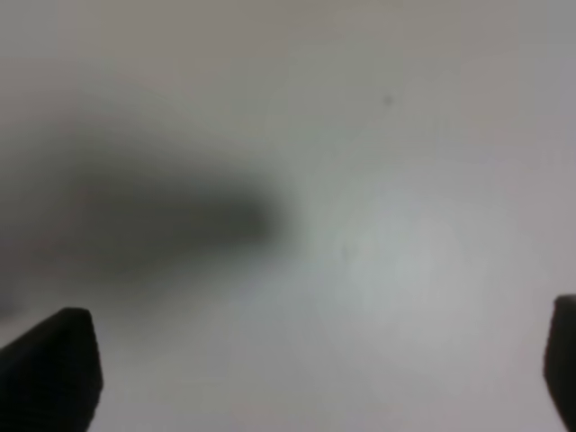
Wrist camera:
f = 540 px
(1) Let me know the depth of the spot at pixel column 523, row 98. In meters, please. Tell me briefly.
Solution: 0.212 m from the camera.
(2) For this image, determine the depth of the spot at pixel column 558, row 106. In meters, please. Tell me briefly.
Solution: 0.219 m.
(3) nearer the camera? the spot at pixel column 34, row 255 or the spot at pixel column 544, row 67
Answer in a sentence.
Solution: The spot at pixel column 34, row 255 is closer.
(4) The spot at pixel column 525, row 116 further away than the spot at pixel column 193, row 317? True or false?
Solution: true
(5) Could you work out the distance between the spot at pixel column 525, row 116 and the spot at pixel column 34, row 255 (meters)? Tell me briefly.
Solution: Around 0.179 m.
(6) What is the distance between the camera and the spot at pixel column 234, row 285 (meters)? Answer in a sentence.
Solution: That's 0.170 m.
